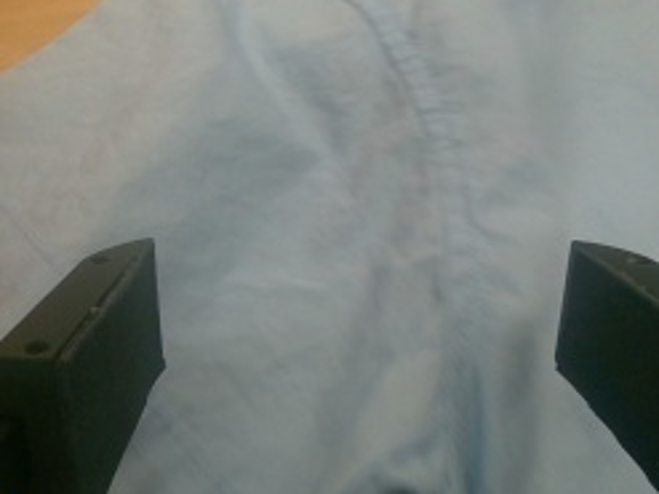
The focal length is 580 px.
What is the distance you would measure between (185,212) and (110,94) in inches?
1.57

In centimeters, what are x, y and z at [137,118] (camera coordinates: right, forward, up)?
(-4.8, 14.4, 3.2)

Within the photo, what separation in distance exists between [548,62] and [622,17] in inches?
1.43

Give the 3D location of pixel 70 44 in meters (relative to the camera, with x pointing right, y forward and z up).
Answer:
(-0.069, 0.151, 0.054)

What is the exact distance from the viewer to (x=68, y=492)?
6.6cm

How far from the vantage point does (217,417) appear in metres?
0.115

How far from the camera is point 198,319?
0.404 feet

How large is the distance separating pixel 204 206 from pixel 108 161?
2.6 centimetres

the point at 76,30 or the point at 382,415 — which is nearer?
the point at 382,415

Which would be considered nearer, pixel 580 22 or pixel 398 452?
pixel 398 452

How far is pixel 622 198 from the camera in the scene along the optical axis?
147mm

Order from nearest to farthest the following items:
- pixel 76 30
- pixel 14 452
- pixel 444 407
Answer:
pixel 14 452, pixel 444 407, pixel 76 30

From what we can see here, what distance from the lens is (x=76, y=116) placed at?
0.463ft

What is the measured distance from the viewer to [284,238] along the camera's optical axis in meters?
0.135

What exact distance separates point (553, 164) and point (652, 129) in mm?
35

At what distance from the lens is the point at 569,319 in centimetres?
9.6

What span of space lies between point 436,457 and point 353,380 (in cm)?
2.2

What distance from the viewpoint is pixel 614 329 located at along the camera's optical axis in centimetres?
8.5

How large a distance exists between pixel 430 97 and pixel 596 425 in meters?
0.094

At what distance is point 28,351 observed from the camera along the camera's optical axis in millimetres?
65

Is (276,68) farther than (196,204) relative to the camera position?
Yes

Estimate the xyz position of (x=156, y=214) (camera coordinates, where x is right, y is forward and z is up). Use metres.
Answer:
(-0.040, 0.132, 0.007)

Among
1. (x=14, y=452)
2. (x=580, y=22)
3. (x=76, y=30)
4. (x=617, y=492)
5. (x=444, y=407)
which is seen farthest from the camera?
(x=580, y=22)
